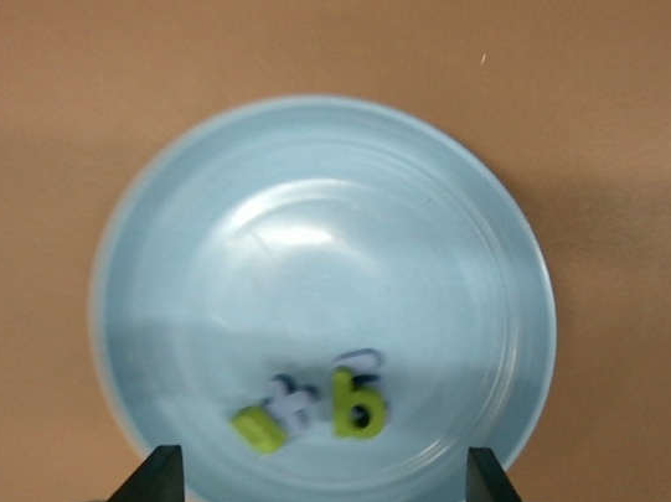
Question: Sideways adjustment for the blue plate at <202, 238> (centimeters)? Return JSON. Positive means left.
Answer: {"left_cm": 6.0}

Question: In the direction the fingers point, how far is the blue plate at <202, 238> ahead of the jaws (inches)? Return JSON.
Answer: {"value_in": 2.5}

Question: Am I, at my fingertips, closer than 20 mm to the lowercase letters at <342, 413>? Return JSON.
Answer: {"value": false}

